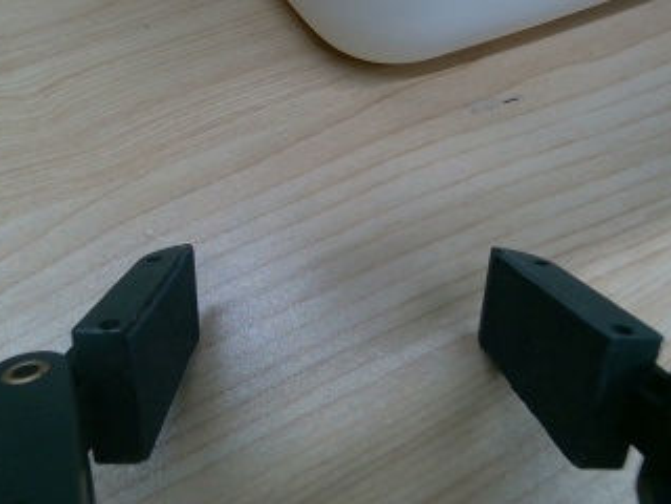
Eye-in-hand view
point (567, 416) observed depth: 68 mm.
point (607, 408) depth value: 63 mm.
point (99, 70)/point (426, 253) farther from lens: Point (99, 70).
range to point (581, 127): 146 mm.
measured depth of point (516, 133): 143 mm.
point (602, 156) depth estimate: 140 mm.
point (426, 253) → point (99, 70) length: 120 mm.
